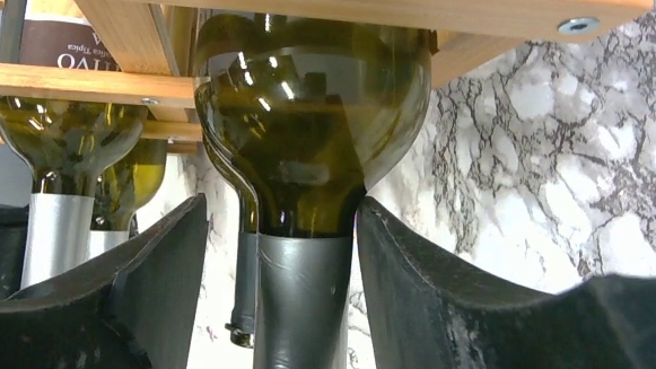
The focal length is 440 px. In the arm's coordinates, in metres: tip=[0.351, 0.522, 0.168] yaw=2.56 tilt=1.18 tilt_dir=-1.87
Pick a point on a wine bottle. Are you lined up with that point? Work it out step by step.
Wine bottle: at (67, 141)
Where the gripper would land, going straight down: (280, 205)
Error right in the picture ~ -0.123 m
Error up in the picture ~ 0.039 m
Picture right, in the arm's axes = (cos(yaw), sin(yaw)) = (cos(2.56), sin(2.56)) = (-0.836, 0.549)
Picture up, in the arm's axes = (-sin(yaw), cos(yaw)) = (-0.549, -0.836)
Move = error right * picture right + error up * picture up = -0.123 * (-0.836, 0.549) + 0.039 * (-0.549, -0.836) = (0.081, -0.100) m
New position = tip + move = (0.351, 0.522) + (0.081, -0.100) = (0.432, 0.422) m
Distance to move = sqrt(0.081**2 + (-0.100)**2) = 0.129 m
Lined up (within 0.02 m)? 0.129 >= 0.02, so no
